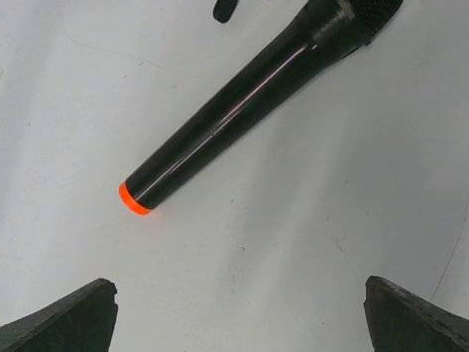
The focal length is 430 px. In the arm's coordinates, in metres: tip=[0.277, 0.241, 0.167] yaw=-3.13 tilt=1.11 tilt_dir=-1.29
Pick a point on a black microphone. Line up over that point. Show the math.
Black microphone: pixel (335, 26)
Spot straight below the gripper: (347, 294)
Error right in the picture ≈ 0.010 m, ignoring height (the point only appears left of the landing spot because of the viewpoint)
Error up in the picture ≈ 0.164 m
Picture right, in the arm's axes = (cos(yaw), sin(yaw)) = (cos(-3.13), sin(-3.13)) = (-1.000, -0.012)
Picture up, in the arm's axes = (-sin(yaw), cos(yaw)) = (0.012, -1.000)
Move = error right × picture right + error up × picture up = 0.010 × (-1.000, -0.012) + 0.164 × (0.012, -1.000) = (-0.008, -0.164) m
Target = tip + move = (0.277, 0.241) + (-0.008, -0.164) = (0.269, 0.077) m
Distance to move = √((-0.008)² + (-0.164)²) = 0.164 m
Lined up before the move (within 0.02 m)? 0.164 ≥ 0.02, so no
